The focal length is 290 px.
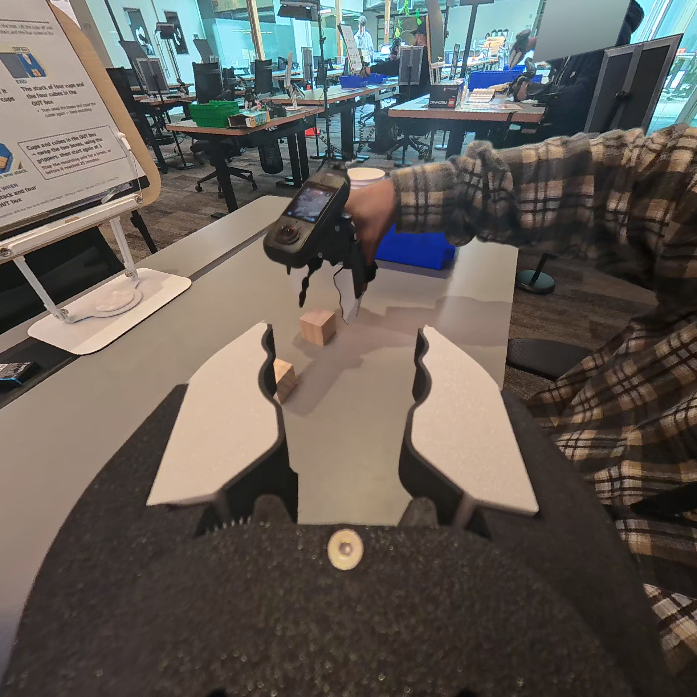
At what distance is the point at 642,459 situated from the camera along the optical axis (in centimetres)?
27.2

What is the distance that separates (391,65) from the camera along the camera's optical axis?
383.7 cm

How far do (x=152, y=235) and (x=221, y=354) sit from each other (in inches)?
123.60

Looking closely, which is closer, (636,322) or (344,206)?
(344,206)

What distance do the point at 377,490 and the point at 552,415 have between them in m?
0.32

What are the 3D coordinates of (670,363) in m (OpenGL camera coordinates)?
(0.326, -0.015, -0.296)

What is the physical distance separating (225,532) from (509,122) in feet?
6.30

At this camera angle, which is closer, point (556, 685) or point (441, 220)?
point (556, 685)

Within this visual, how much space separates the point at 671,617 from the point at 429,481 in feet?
0.96

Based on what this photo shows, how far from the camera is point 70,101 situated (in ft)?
1.28

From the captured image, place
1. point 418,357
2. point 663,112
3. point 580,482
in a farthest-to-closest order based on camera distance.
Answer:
point 663,112 > point 418,357 > point 580,482

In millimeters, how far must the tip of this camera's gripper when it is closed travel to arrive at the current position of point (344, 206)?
221

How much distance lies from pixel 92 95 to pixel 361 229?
439 millimetres

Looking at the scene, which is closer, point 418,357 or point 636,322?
point 418,357

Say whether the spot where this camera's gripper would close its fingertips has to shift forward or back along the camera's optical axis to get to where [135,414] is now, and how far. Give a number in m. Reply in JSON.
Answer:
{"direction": "forward", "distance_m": 0.221}

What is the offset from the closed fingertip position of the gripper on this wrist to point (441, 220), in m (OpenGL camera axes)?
(0.113, 0.144, -0.209)

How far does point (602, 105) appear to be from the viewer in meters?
1.29

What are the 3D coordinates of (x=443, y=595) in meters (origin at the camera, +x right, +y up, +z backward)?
(0.014, -0.037, -0.044)

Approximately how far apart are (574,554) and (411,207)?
1.162 ft

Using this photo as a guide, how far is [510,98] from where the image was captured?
1.75 m

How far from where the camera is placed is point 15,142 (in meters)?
0.35

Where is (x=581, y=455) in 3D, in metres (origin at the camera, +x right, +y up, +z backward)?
(0.272, -0.124, -0.341)

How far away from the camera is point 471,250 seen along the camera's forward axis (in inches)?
25.26

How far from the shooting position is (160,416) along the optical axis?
78mm

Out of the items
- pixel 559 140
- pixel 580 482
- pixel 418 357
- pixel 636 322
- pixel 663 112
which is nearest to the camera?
pixel 580 482

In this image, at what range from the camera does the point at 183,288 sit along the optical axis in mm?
560

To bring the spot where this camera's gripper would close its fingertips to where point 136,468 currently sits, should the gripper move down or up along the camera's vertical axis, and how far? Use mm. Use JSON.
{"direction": "down", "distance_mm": 36}
